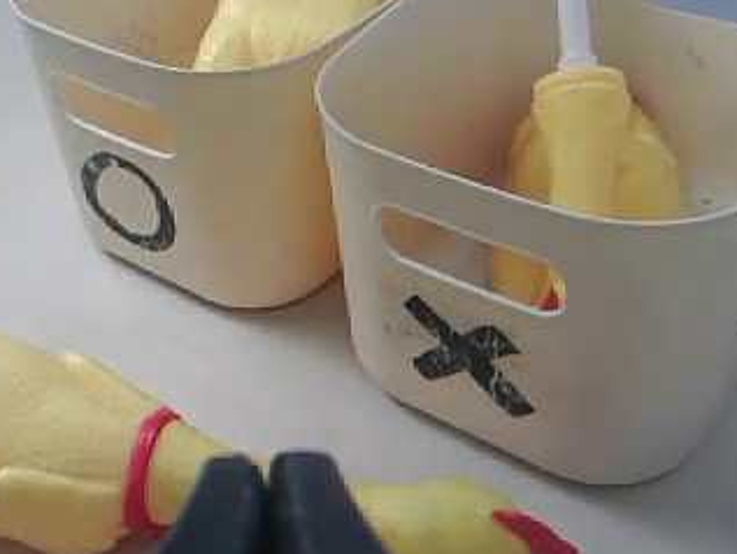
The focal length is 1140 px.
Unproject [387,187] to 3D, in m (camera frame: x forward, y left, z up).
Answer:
(0.417, -0.007, 0.033)

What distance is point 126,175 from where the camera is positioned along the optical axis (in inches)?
20.82

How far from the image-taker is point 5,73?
755mm

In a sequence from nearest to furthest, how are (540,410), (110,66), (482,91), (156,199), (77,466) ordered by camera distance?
(77,466), (540,410), (110,66), (156,199), (482,91)

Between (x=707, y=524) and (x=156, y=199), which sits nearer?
(x=707, y=524)

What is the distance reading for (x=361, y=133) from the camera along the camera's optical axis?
1.585ft

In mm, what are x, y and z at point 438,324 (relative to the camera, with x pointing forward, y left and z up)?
(450, -27, -18)

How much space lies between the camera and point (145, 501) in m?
0.401

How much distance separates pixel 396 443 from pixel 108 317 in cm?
16.4

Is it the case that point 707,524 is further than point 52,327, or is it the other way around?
point 52,327

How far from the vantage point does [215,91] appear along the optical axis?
459 millimetres

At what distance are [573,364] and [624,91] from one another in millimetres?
134

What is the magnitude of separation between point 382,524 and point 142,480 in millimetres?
84

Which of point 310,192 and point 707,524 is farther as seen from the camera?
point 310,192

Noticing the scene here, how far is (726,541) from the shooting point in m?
0.447

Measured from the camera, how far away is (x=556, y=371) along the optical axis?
426mm

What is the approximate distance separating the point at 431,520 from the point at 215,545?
1.023 feet

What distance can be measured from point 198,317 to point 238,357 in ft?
0.118

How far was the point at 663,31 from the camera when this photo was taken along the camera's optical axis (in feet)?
1.946

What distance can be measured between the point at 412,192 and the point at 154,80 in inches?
5.05

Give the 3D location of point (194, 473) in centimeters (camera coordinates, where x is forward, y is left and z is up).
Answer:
(40.6, 6.2, -7.0)

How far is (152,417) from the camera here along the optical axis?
1.358 feet

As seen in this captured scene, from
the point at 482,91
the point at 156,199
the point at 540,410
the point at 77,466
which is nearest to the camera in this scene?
the point at 77,466
